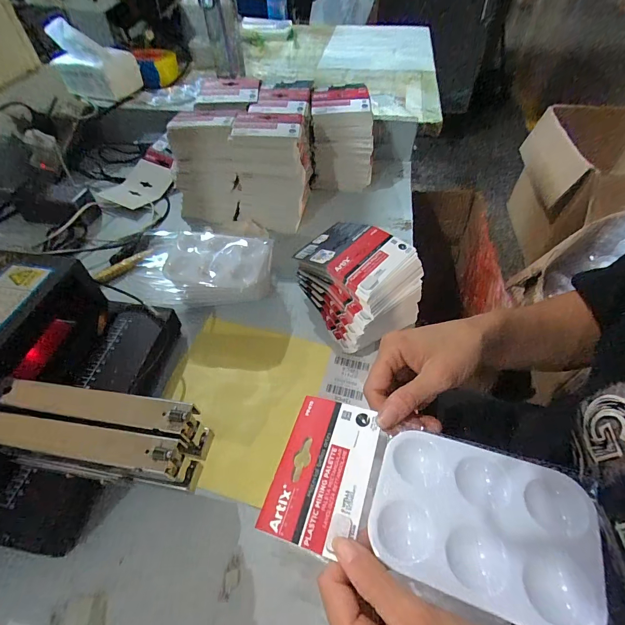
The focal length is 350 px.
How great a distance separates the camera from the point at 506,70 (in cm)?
216.5

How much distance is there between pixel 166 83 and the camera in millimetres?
883

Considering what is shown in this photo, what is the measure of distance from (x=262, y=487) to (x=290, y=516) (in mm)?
131

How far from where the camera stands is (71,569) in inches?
12.11

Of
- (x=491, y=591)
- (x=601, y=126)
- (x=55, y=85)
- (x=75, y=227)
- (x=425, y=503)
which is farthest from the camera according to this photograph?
(x=601, y=126)

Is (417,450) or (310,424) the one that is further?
(310,424)

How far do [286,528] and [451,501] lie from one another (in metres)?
0.11

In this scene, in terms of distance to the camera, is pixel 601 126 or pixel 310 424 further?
pixel 601 126

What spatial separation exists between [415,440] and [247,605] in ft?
0.67

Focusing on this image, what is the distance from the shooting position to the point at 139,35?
3.415 ft

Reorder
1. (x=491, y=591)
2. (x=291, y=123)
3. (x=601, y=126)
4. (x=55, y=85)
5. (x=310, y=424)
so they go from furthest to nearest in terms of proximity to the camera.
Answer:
1. (x=601, y=126)
2. (x=55, y=85)
3. (x=291, y=123)
4. (x=310, y=424)
5. (x=491, y=591)

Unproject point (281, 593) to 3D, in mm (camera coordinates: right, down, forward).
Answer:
(-26, 238, 295)

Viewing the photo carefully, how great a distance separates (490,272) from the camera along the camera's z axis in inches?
27.42

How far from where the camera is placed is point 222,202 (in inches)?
23.48

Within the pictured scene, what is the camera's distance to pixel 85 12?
0.82 metres

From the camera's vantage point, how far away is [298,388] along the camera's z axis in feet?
1.37

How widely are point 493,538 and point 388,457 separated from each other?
2.88 inches

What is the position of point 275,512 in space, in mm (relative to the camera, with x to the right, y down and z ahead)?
(-24, 132, 230)

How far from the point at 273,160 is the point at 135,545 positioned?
1.666ft

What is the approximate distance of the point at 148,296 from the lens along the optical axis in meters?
0.48

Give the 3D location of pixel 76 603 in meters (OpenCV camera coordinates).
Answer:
(-0.199, 0.245, 0.294)

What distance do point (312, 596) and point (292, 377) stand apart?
0.21 meters

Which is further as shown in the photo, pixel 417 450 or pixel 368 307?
pixel 368 307
